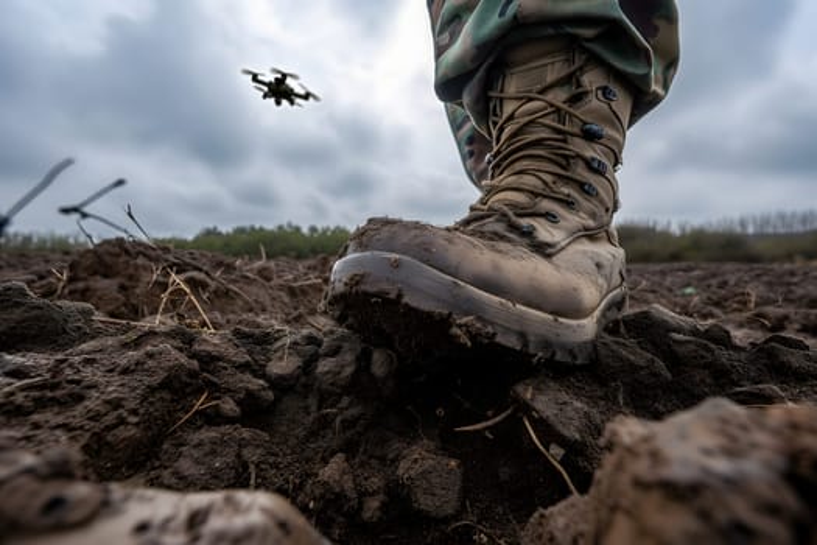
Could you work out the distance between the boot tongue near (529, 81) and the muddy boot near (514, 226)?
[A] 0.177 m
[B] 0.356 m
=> A
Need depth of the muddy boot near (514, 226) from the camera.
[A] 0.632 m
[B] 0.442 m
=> A
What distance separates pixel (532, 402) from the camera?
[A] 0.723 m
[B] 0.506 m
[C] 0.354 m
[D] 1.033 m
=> B
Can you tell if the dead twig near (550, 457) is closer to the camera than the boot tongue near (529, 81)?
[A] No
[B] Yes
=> B
